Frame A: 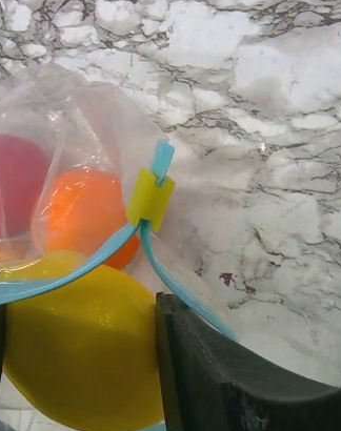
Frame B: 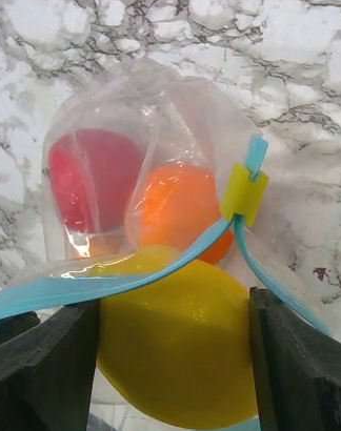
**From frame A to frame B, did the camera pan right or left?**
Left.

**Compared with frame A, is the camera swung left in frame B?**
Yes.

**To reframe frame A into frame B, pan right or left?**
Left.

